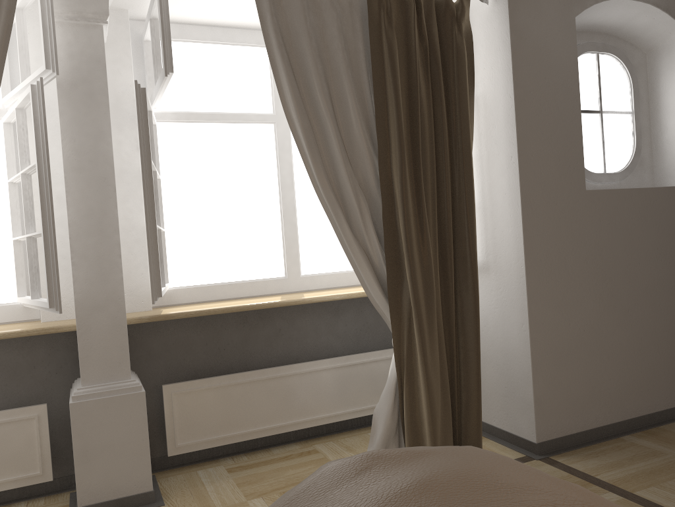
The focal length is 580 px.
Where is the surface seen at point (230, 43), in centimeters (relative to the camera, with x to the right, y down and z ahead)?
(-59, -116, 323)

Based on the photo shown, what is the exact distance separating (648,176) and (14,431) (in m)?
3.58

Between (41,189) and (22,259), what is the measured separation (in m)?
0.67

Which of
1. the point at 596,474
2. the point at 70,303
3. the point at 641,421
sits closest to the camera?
the point at 596,474

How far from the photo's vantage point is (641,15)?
3.18 m

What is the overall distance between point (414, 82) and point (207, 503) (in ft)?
6.73

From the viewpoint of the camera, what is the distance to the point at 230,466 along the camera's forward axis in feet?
9.57

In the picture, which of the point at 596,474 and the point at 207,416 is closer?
the point at 596,474

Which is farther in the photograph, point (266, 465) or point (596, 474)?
point (266, 465)

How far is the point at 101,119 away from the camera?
251 cm

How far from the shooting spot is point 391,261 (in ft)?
8.51

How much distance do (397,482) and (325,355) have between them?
2.89 meters

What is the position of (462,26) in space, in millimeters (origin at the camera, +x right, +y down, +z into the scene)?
(582, -1058, 2723)

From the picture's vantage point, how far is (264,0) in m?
2.43

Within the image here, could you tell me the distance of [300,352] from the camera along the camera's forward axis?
3253 mm

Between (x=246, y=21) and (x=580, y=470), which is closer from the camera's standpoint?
(x=580, y=470)

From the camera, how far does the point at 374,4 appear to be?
8.41ft

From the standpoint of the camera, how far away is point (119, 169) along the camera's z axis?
2.88 meters

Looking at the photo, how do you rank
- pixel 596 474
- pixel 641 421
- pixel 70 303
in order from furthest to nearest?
pixel 641 421, pixel 70 303, pixel 596 474

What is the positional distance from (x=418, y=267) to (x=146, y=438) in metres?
1.40

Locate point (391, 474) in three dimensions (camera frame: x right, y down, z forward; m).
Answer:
(0.04, 0.18, 0.48)

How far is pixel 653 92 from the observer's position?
341 centimetres

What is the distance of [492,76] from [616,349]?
1.51 metres
